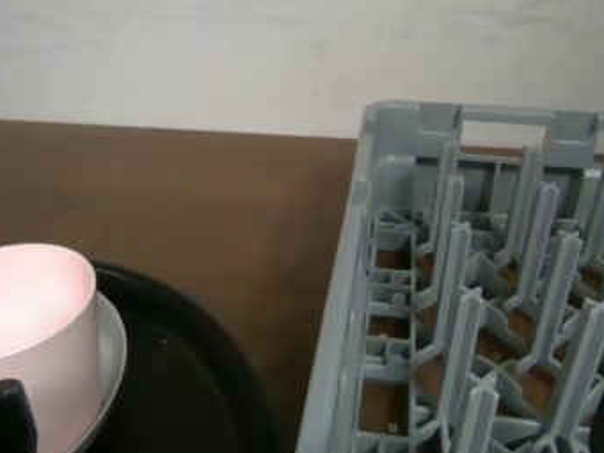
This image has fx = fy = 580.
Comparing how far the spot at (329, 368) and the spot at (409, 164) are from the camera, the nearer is the spot at (329, 368).
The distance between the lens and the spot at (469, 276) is 15.3 inches.
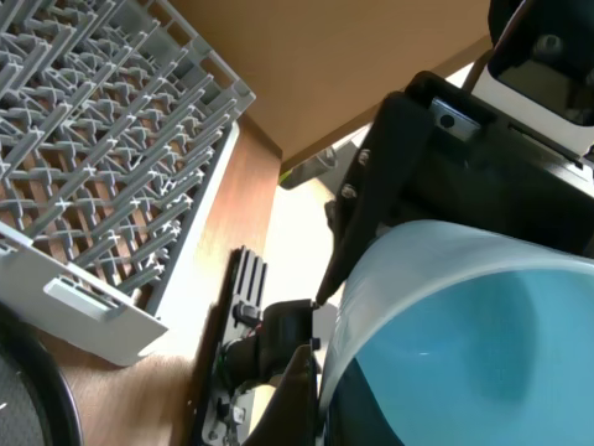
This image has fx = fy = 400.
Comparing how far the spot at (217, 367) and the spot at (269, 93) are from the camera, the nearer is the spot at (217, 367).
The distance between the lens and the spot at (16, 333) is 14.9 inches.
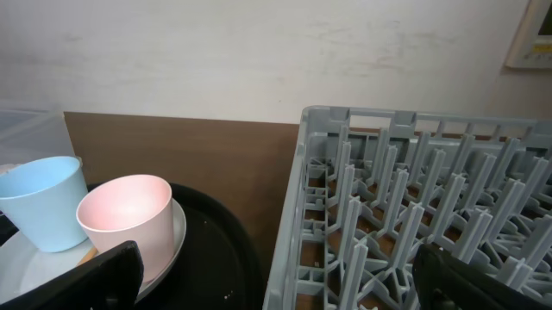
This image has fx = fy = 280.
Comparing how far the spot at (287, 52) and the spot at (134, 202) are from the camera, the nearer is the spot at (134, 202).
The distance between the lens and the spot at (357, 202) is 9.5 inches.
